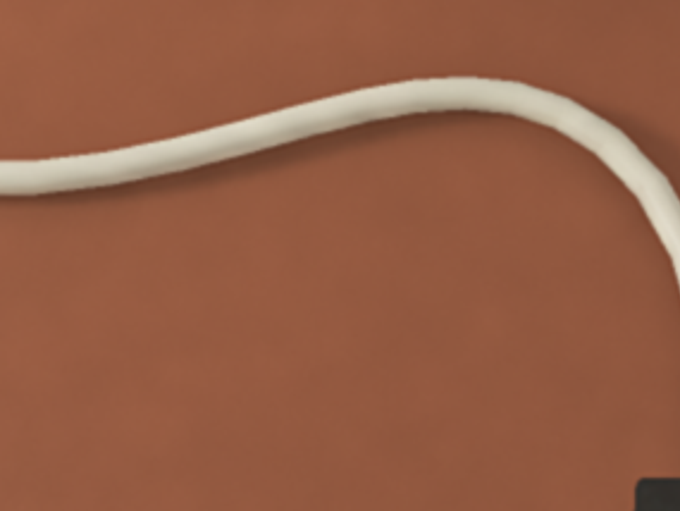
How much is the distance from point 609,158 to point 371,435? Answer in cm.
Answer:
7.6 cm
How far back from the lens is point 270,158? Answer in cm.
Answer:
24.7 cm
Work out how far point 371,435 is from the camera's viewpoint. Answer in cm.
Answer:
23.0 cm
depth of point 530,349
Answer in cm.
Answer:
23.9 cm
What distance is point 609,158 from the camera at? Answer in cm.
Answer:
25.0 cm
Range to point 308,483? Answer in cm.
Answer:
22.6 cm
